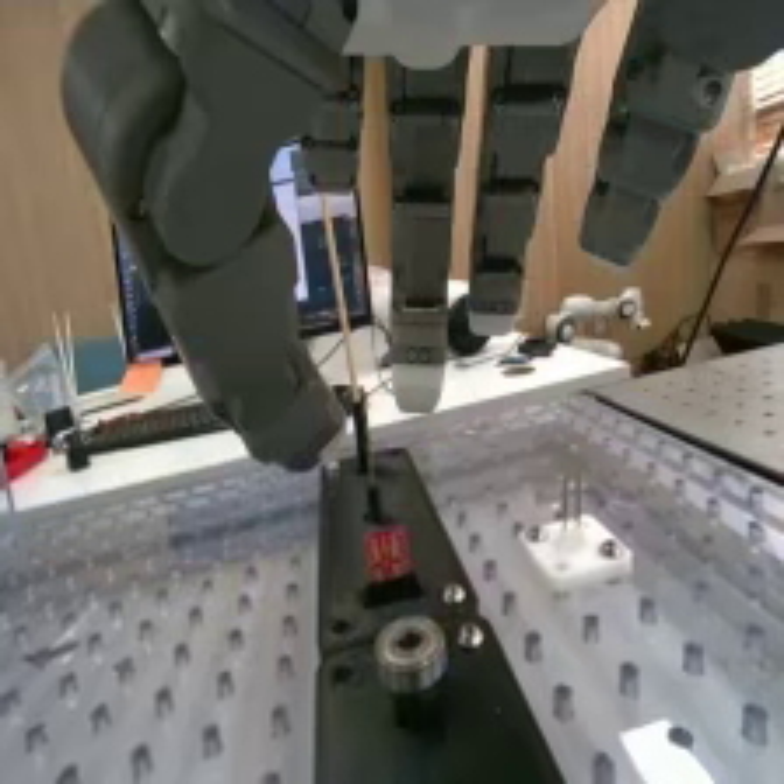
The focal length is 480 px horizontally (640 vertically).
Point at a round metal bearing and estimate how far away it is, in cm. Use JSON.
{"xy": [411, 652], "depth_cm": 15.4}
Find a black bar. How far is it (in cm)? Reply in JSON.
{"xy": [481, 726], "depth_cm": 14.8}
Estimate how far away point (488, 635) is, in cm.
18.1
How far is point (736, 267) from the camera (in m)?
2.752
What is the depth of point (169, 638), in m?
0.226
